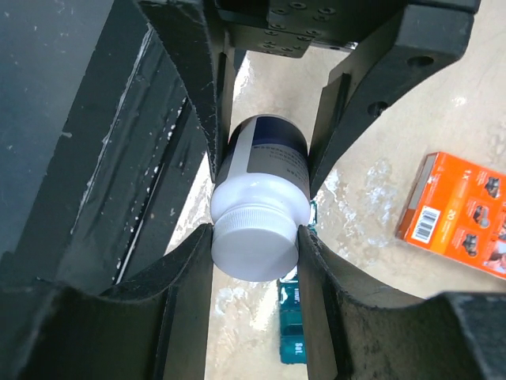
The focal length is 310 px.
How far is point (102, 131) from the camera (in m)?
0.332
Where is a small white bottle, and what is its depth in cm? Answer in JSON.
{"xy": [261, 194], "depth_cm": 13.9}
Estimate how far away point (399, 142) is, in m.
0.336
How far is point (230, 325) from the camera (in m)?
0.343
